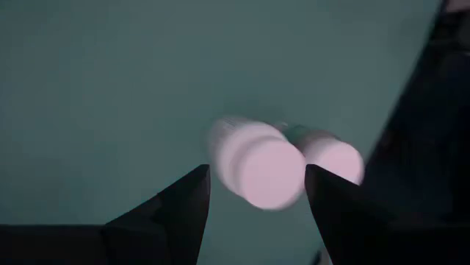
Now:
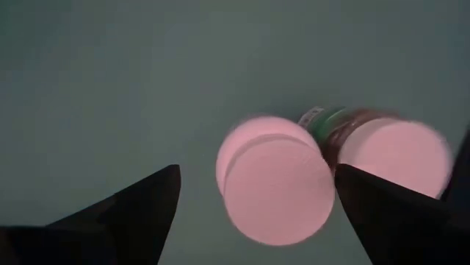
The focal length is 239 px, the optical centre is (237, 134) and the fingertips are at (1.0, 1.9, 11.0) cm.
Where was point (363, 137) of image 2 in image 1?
[319, 149]
